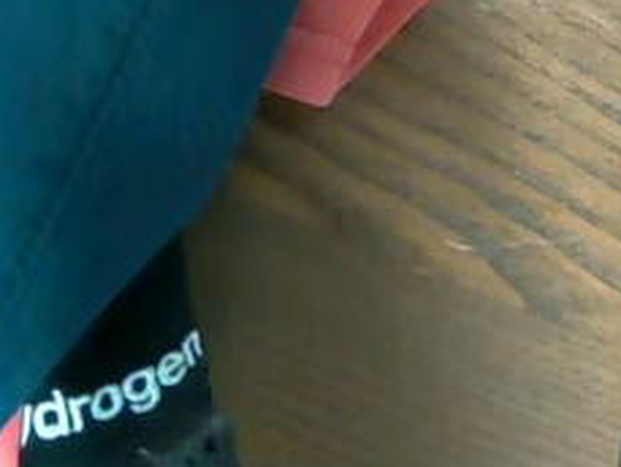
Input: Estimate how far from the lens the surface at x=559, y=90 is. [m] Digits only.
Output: 0.252
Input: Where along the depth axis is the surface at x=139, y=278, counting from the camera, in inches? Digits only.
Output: 7.6
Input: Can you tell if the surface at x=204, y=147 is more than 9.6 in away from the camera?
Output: no
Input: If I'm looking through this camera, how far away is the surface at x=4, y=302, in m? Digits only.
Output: 0.178
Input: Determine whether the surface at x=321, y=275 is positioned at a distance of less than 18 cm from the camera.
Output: no
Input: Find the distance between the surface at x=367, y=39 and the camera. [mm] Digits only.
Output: 235
